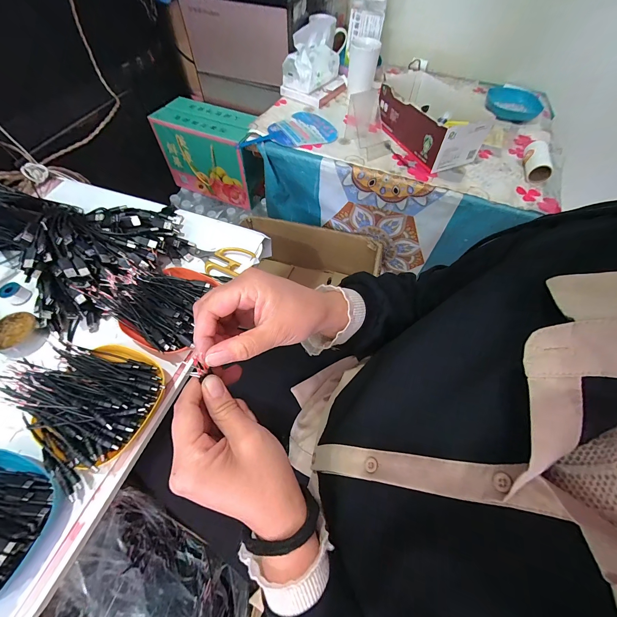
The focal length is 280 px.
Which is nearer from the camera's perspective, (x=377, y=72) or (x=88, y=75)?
(x=88, y=75)

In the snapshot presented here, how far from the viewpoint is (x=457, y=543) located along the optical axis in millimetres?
178

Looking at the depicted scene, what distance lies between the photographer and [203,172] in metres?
0.93

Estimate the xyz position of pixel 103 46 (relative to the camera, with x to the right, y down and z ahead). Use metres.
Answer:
(-0.504, -0.645, 0.688)

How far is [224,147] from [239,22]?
0.28 meters

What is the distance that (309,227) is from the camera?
80.8 centimetres

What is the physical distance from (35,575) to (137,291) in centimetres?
32.8

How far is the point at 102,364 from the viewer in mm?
375

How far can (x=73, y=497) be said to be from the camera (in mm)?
318

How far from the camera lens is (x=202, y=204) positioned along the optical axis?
1.00 metres

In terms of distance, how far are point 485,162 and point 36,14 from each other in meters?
1.00

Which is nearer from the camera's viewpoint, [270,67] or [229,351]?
[229,351]

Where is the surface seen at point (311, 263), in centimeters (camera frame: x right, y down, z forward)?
(1.1, -14.8, 92.4)

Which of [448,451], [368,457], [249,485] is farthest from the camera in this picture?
[368,457]

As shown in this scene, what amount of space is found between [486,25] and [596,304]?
983 mm

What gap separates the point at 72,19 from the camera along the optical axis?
0.60 m

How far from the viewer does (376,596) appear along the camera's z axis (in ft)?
0.62

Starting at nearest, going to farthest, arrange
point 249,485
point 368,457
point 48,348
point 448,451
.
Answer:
point 249,485, point 448,451, point 368,457, point 48,348

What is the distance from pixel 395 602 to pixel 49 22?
1063 mm

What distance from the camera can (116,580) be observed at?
462 millimetres

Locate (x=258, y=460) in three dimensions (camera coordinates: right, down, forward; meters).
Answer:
(-0.035, 0.105, 0.193)

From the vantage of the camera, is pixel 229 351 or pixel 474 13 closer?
pixel 229 351

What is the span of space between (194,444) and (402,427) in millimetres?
167
